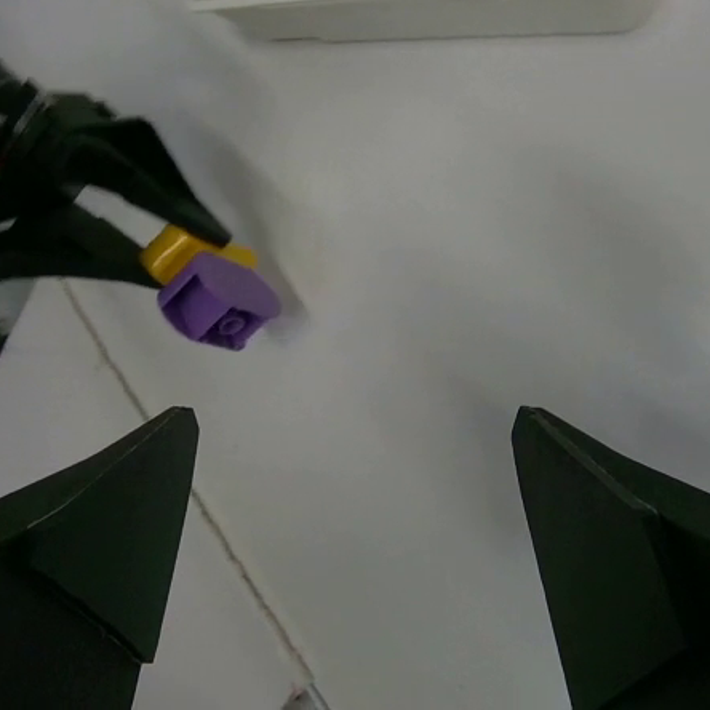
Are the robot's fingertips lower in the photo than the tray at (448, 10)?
Yes.
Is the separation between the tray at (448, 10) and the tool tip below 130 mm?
No.
